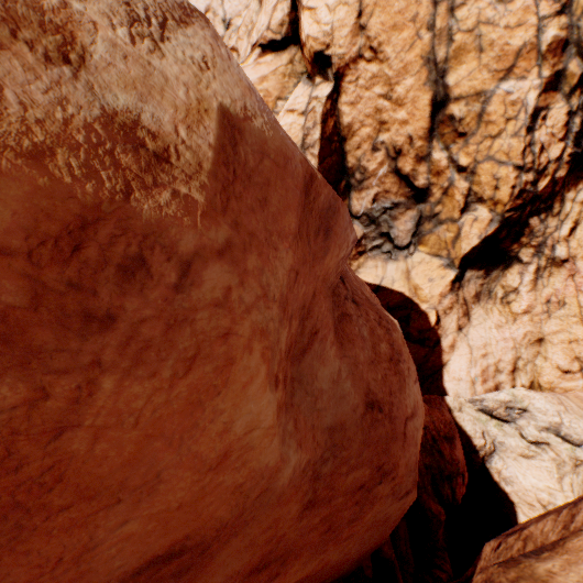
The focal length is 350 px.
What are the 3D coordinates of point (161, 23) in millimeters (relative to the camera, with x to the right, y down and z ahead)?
(-705, -1461, 2091)

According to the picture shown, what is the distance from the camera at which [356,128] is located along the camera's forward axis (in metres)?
20.0

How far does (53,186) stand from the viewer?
1.39m

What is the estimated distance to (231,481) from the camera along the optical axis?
8.37 feet

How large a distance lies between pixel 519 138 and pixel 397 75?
6679 millimetres

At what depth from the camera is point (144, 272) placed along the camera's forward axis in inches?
65.5

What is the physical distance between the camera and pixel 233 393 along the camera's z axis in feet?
7.27

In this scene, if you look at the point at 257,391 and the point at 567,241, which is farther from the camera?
the point at 567,241

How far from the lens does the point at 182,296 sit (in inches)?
71.6

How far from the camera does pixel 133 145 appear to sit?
5.60 ft

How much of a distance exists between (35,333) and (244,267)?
3.66 feet

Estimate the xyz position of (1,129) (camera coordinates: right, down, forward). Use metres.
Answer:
(-0.98, -0.55, 1.31)

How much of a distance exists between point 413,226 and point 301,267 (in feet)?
63.5

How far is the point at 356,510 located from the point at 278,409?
258 cm

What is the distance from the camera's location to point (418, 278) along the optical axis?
1997 cm

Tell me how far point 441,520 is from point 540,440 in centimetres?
668

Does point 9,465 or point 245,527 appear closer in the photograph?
point 9,465

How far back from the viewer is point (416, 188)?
1970 centimetres

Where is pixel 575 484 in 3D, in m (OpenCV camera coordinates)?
(12.43, 8.44, 14.03)

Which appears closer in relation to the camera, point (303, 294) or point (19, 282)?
point (19, 282)

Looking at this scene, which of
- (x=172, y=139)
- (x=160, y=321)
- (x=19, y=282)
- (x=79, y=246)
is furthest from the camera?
(x=172, y=139)

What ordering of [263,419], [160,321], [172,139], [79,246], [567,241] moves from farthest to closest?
[567,241] > [263,419] > [172,139] > [160,321] > [79,246]

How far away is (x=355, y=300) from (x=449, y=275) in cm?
1551
